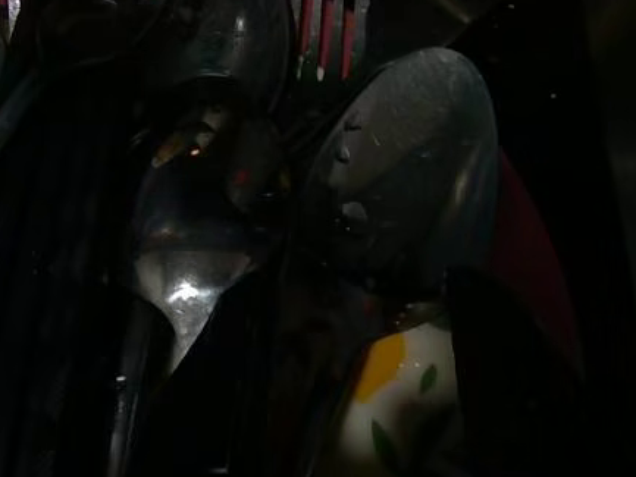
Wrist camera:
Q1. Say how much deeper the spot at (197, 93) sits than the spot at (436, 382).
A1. 2.6 cm.

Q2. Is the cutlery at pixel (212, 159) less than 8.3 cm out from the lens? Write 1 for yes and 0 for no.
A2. 0

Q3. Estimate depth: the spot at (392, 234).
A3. 12.0 cm.

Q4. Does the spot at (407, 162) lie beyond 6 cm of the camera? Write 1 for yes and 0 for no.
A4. 1

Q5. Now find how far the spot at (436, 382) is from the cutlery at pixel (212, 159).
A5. 6.3 cm.

